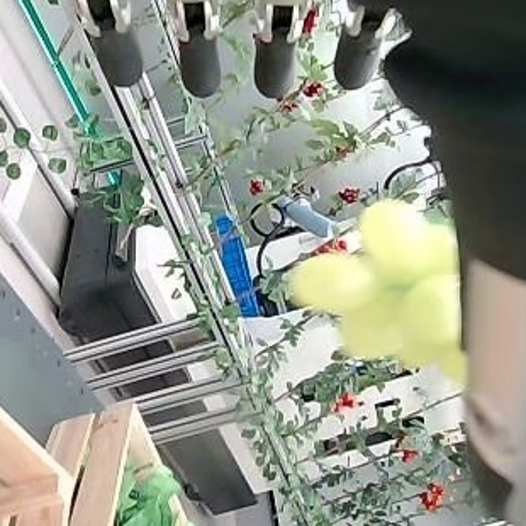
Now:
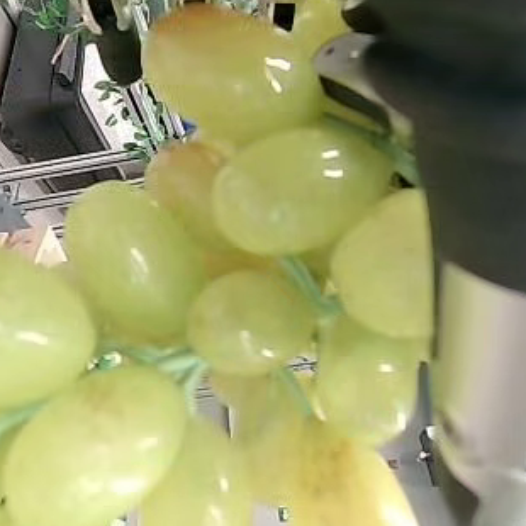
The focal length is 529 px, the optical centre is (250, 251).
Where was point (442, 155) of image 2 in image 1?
on the gripper
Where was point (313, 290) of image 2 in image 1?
out of view
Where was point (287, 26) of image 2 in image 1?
on the gripper
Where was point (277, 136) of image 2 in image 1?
out of view
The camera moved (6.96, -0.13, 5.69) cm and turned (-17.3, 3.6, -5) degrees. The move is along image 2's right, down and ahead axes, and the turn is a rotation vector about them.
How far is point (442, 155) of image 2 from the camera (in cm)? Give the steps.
Match in image 1: it moves with the camera, so can't triangulate
Depth by eye ≈ 6.2 cm
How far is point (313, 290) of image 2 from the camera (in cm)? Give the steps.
Match in image 1: out of view, so can't triangulate
Depth by eye ≈ 10.1 cm
